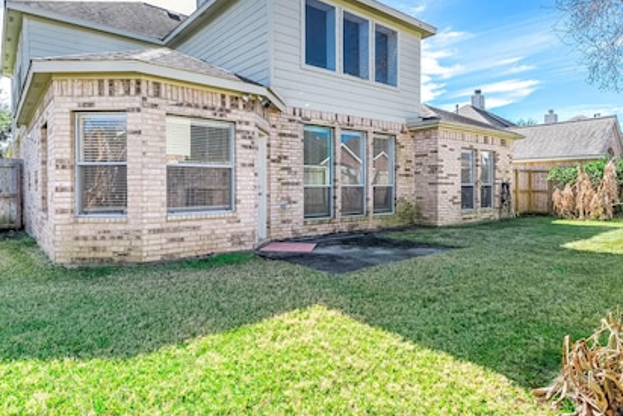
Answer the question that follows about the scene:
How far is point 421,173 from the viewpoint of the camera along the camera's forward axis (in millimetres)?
10346

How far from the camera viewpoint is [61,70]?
5.79 metres

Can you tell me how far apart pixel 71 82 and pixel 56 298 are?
10.4 feet

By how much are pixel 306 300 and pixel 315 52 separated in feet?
20.5

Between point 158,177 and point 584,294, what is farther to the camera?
point 158,177

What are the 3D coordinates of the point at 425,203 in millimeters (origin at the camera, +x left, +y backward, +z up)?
(-3040, -10301, 139)

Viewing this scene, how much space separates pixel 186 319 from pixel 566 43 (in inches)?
578

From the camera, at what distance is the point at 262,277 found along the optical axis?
5.34 meters

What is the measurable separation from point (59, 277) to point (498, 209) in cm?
1126

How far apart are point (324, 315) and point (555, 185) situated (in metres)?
13.0

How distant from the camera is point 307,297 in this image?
4457 mm

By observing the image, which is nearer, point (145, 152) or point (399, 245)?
point (145, 152)

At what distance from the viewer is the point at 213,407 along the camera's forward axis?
2399 mm

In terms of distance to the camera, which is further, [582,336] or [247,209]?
[247,209]

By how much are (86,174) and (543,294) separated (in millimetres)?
6358

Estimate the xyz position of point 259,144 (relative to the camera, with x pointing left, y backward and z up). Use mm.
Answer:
(987, -7878, 1265)

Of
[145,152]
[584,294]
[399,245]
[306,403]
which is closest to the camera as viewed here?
[306,403]

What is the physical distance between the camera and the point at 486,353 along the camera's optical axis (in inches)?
116

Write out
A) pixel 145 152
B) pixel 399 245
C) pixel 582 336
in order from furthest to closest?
pixel 399 245 → pixel 145 152 → pixel 582 336

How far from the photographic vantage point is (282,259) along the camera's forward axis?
652cm

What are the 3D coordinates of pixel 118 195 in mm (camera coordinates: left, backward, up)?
(2837, -6223, 203)

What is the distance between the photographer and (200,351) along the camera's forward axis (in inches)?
125

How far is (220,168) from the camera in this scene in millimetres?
6847
